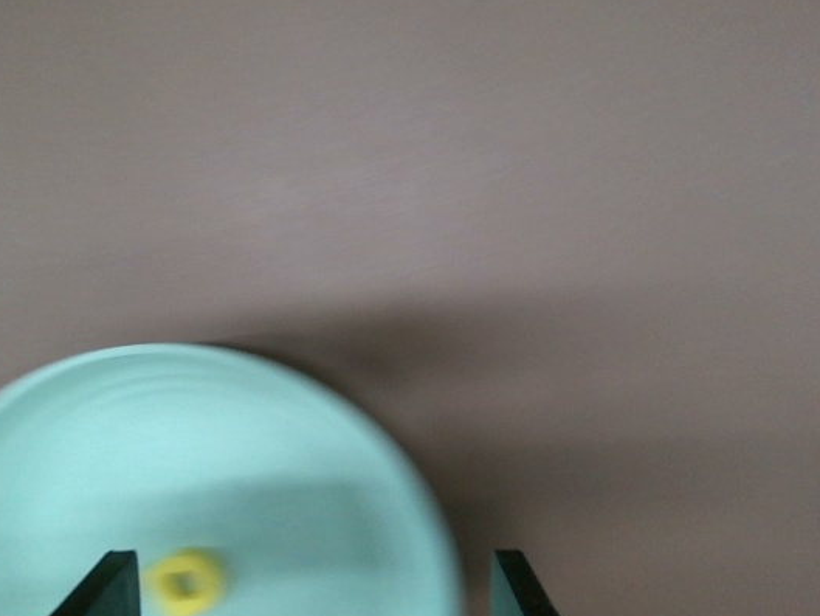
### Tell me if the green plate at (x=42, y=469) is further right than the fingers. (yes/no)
No

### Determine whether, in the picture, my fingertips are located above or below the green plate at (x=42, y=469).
Below.

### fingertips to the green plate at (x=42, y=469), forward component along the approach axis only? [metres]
Roughly 0.06 m.

